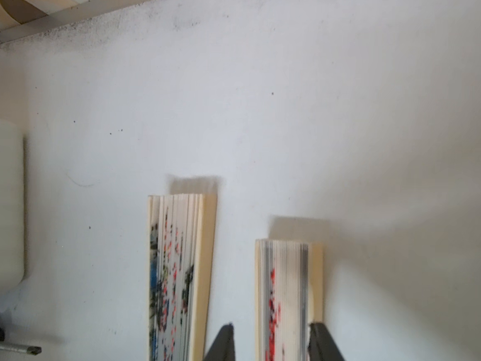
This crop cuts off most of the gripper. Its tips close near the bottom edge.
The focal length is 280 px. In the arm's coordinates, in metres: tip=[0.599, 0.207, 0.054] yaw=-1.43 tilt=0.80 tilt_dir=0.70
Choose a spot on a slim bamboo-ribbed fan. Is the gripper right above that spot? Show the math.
Slim bamboo-ribbed fan: pixel (288, 306)
Where the gripper would land: (303, 321)
Offset right in the image ≈ -0.006 m
Offset up in the image ≈ 0.005 m
Image right, in the arm's axes = (cos(yaw), sin(yaw)) = (cos(-1.43), sin(-1.43)) = (0.140, -0.990)
Image up, in the arm's axes = (-sin(yaw), cos(yaw)) = (0.990, 0.140)
Move = offset right × image right + offset up × image up = -0.006 × (0.140, -0.990) + 0.005 × (0.990, 0.140) = (0.004, 0.007) m
Goal = tip + move = (0.599, 0.207) + (0.004, 0.007) = (0.603, 0.214) m
Length of the move = √(0.004² + 0.007²) = 0.008 m
Lined up (within 0.02 m)? 0.008 < 0.02, so yes
